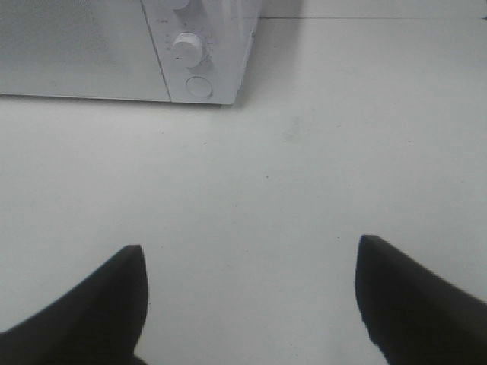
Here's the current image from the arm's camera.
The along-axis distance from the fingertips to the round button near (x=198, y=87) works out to 16.4in.
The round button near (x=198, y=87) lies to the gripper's left.
